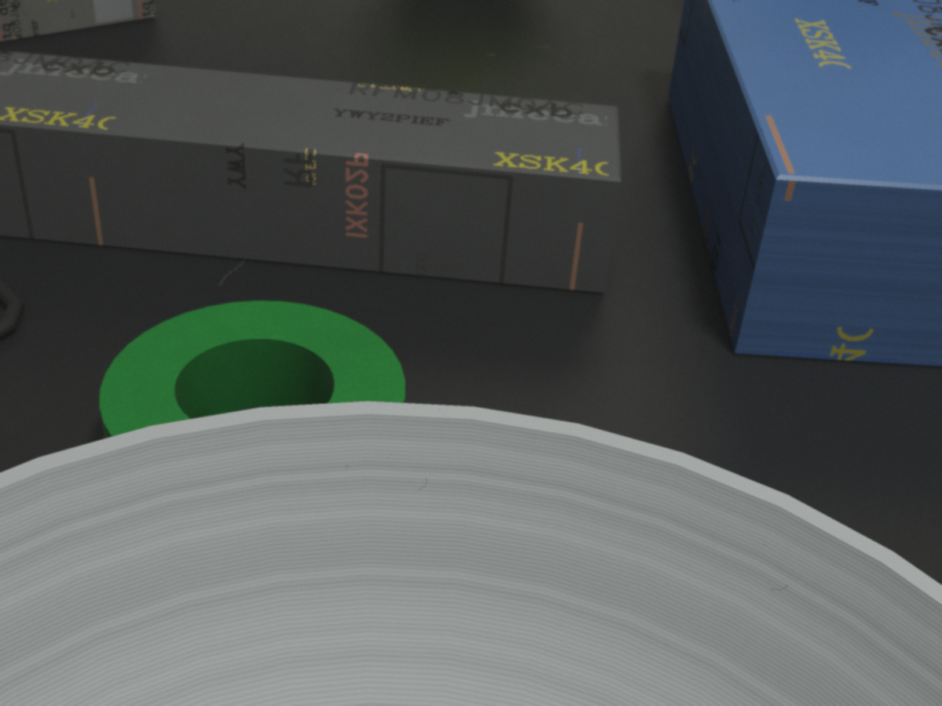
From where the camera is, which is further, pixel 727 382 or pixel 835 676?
pixel 727 382

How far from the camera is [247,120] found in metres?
0.308

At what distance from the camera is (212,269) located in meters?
0.313

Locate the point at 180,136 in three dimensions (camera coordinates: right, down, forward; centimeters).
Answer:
(-7.2, -5.3, 29.8)

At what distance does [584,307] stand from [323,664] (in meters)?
0.147

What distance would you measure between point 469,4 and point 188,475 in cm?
34.0

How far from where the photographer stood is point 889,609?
0.164m

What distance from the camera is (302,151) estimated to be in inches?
11.70

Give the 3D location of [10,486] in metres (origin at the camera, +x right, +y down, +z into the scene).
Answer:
(-0.064, 0.018, 0.167)

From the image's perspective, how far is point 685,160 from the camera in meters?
0.377

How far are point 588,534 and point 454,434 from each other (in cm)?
2.5

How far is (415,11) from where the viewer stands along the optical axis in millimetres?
468

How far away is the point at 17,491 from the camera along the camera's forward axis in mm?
168

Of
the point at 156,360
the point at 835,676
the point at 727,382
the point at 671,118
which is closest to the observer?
the point at 835,676

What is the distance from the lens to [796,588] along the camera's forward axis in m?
0.172

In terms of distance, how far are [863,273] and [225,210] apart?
0.516ft

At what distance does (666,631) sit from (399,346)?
0.416 feet

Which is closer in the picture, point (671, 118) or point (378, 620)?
point (378, 620)

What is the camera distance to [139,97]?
0.315 meters

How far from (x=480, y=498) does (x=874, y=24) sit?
0.229m

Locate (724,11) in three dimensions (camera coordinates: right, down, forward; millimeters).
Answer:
(73, -98, 348)

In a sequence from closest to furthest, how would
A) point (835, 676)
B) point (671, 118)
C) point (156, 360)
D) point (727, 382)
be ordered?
point (835, 676) → point (156, 360) → point (727, 382) → point (671, 118)
